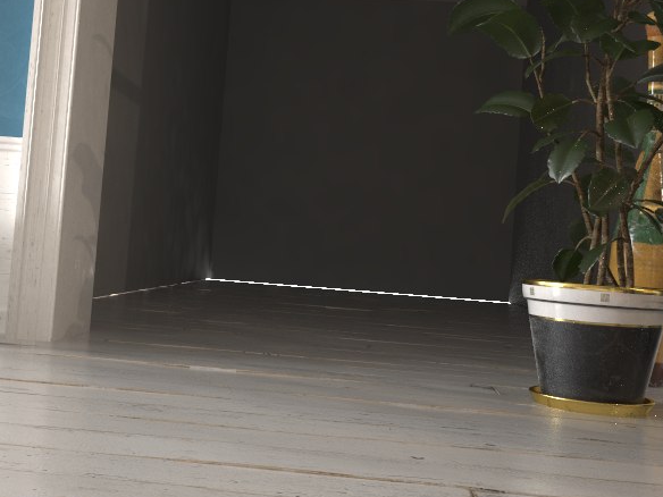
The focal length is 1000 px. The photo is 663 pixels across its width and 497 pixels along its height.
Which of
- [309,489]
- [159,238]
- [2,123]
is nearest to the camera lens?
[309,489]

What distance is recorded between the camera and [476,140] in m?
8.91

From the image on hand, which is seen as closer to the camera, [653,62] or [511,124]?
[653,62]

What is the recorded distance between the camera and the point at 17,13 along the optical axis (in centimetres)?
296

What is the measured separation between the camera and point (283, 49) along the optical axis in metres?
8.96

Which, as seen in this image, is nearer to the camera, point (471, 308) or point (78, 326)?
point (78, 326)

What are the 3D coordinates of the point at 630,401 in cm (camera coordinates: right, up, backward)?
(69, -35, -239)

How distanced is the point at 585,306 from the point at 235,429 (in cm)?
95

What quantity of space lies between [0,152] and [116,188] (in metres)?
2.36

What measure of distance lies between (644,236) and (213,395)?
1.47 meters

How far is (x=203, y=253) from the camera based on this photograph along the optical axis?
8517 millimetres

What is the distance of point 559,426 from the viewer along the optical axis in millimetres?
2165

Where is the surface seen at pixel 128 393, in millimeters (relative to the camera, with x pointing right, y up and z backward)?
(-425, -303, -2104)

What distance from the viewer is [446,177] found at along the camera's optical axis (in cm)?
891

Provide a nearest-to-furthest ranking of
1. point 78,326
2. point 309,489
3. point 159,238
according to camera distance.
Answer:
point 309,489, point 78,326, point 159,238

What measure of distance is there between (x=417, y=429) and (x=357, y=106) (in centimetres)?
718

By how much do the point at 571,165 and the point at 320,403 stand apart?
802 millimetres

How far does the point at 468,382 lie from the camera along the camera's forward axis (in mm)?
2754

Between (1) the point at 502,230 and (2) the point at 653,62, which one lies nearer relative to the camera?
(2) the point at 653,62

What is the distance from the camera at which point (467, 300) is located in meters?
8.63

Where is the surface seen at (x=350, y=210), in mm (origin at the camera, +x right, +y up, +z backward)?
(164, 340, -8937)

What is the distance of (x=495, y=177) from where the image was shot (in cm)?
890

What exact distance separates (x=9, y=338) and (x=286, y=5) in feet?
21.5
